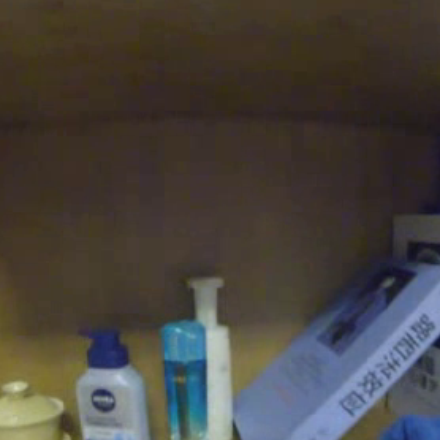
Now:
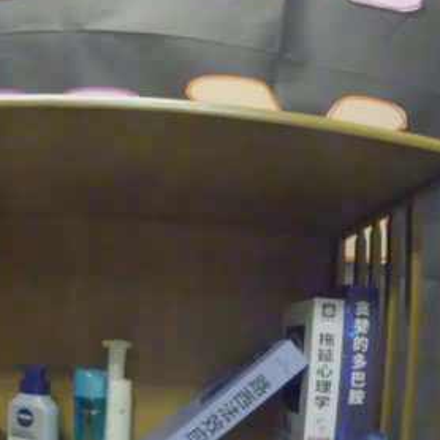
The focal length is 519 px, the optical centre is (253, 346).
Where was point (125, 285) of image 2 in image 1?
[197, 208]
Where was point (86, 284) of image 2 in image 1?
[144, 210]
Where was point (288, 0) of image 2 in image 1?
out of view
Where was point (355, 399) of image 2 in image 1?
out of view
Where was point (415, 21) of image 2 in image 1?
out of view
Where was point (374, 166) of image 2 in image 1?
out of view
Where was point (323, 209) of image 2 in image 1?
out of view
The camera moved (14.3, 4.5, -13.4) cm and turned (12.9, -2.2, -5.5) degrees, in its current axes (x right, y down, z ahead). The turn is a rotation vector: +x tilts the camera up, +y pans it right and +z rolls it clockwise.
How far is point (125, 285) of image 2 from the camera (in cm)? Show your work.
Match in image 1: (197, 208)
Lens distortion: too large to triangulate
Depth: about 67.3 cm
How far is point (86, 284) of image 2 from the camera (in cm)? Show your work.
Match in image 1: (144, 210)
Lens distortion: too large to triangulate
Depth: about 66.5 cm
